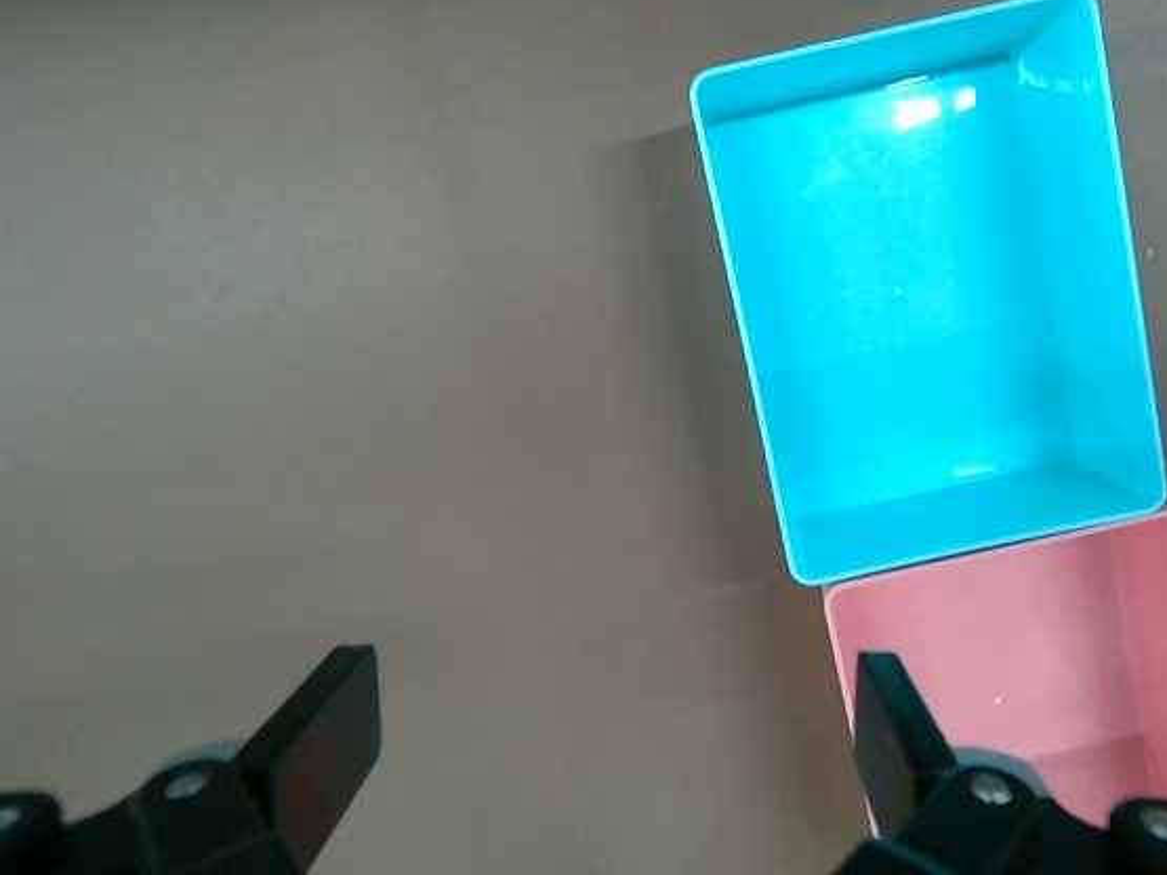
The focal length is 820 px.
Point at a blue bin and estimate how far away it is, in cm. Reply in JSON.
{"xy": [917, 192], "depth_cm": 57.9}
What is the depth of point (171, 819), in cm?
9.9
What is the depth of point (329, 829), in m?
0.130
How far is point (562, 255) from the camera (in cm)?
58.8
